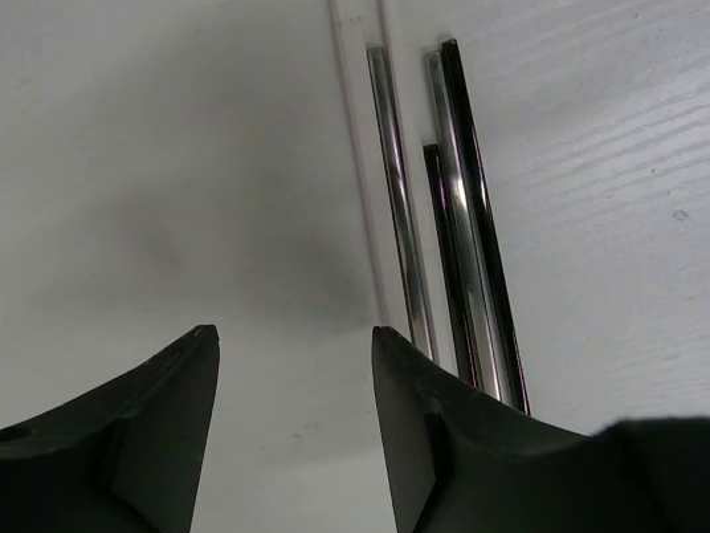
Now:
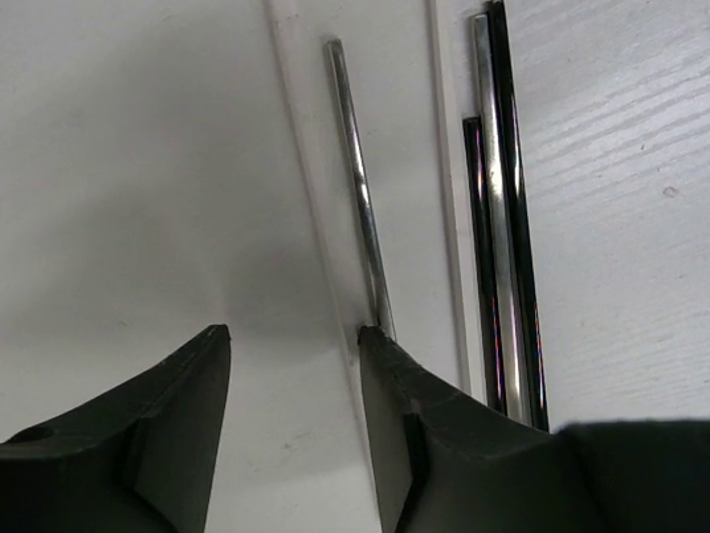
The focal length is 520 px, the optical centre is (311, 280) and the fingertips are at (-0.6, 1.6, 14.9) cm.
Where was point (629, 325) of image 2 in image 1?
[634, 343]
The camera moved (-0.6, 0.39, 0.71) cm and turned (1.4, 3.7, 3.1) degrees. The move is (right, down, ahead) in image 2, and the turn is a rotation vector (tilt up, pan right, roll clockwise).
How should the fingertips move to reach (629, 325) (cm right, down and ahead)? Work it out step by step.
In image 1: (634, 343)
Lens distortion: small
Without the rotation = (634, 343) rotated by (-1.4, -3.7, -3.1) degrees = (593, 337)
Disparity in x = 593 − 629 = -36 px
Pixels from centre = 593 − 311 = 282 px
Depth = (focal length × move right − pixels from centre × move ahead) / disparity = (520 × (-0.6) − 282 × 0.71) / (-36) = (-312 − 200.22) / (-36) = -512.22 / (-36) = 14.2 cm
Right of the camera = (x − centre x) × depth / focal length = (629 − 311) × 14.2 / 520 = 8.7 cm
Down from the camera = (y − centre y) × depth / focal length = (325 − 280) × 14.2 / 520 = 1.2 cm
Offset = (right, down, depth) − fingertips = (8.7, 1.2, 14.2) − (-0.6, 1.6, 14.9) = (9.3, -0.4, -0.7) cm
Would the fingertips close on that exact spot? no
